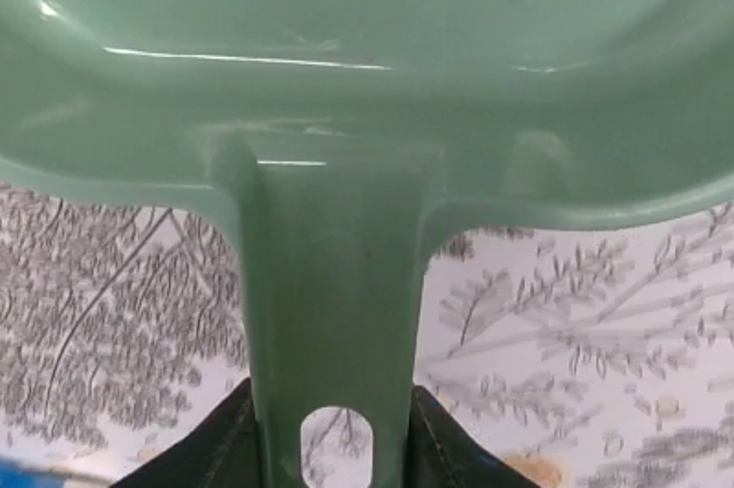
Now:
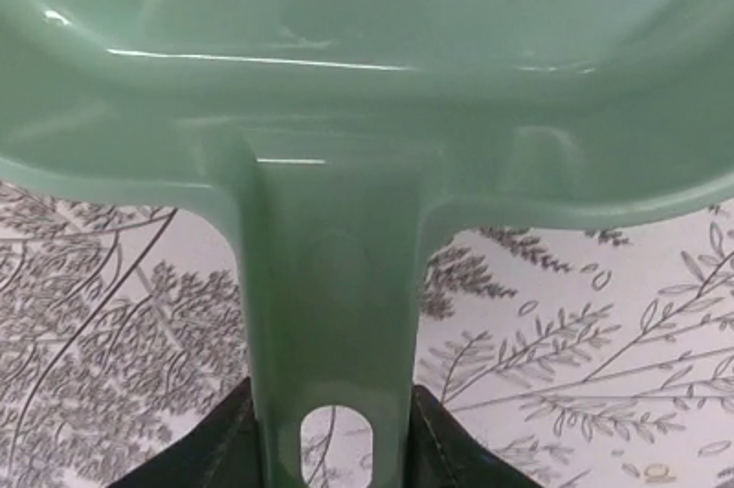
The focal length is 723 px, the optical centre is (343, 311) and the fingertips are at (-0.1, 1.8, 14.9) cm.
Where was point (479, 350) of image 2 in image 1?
[498, 290]
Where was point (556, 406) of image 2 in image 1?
[572, 345]
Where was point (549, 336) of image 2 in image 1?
[566, 275]
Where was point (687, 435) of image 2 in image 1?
[697, 371]
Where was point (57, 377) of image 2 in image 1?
[92, 323]
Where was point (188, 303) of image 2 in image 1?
[219, 249]
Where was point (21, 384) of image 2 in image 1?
[57, 330]
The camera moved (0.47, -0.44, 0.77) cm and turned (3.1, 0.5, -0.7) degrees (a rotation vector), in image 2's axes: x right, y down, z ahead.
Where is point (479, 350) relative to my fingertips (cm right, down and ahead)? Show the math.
Same point in image 1: (498, 290)
Lens distortion: small
With the camera's turn undone = (498, 290) rotated by (-3.1, -0.5, 0.7) degrees = (491, 331)
Disparity in y = 331 − 350 = -19 px
Pixels from centre = 331 − 311 = 20 px
Depth = (focal length × move down − pixels from centre × move ahead) ÷ disparity = (723 × (-0.44) − 20 × 0.77) ÷ (-19) = (-318.12 − 15.4) ÷ (-19) = -333.52 ÷ (-19) = 17.6 cm
Right of the camera = (x − centre x) × depth ÷ focal length = (479 − 343) × 17.6 ÷ 723 = 3.3 cm
Down from the camera = (y − centre y) × depth ÷ focal length = (350 − 311) × 17.6 ÷ 723 = 0.9 cm
Offset = (right, down, depth) − fingertips = (3.3, 0.9, 17.6) − (-0.1, 1.8, 14.9) = (3.4, -0.9, 2.7) cm
Between the fingers? no
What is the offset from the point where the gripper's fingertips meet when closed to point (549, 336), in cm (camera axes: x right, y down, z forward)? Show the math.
Same point in image 1: (566, 275)
Lens distortion: small, but the point shifts too little to triangulate reliably
Depth ≈ 16.5 cm
Right of the camera = (x − centre x) × depth ÷ focal length = (549 − 343) × 16.5 ÷ 723 = 4.7 cm
Down from the camera = (y − centre y) × depth ÷ focal length = (336 − 311) × 16.5 ÷ 723 = 0.6 cm
Offset = (right, down, depth) − fingertips = (4.7, 0.6, 16.5) − (-0.1, 1.8, 14.9) = (4.8, -1.2, 1.6) cm
Between the fingers? no
